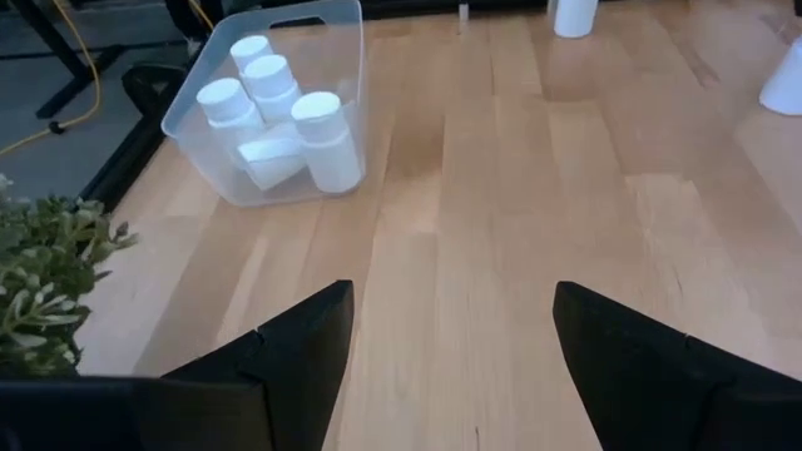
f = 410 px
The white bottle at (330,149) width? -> 0.035 m
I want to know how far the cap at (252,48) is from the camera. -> 0.360 m
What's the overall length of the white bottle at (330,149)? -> 0.077 m
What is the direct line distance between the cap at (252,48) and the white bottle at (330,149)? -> 0.146 m
